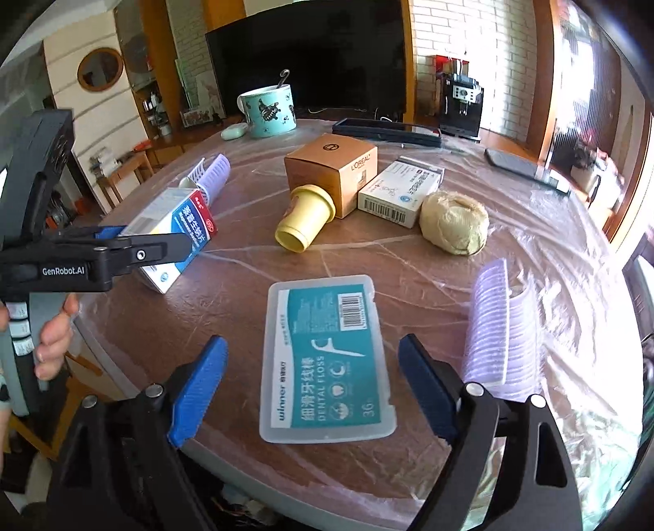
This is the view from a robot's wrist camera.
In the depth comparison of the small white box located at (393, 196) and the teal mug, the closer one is the small white box.
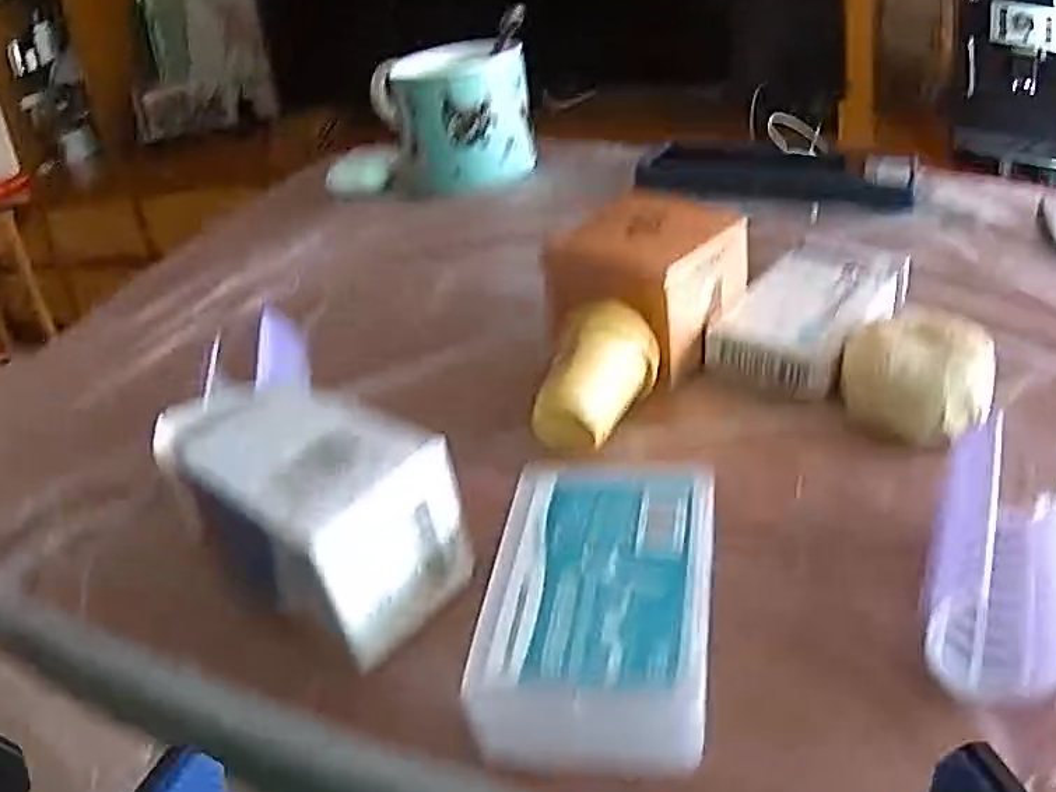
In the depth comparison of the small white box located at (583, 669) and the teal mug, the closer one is the small white box.
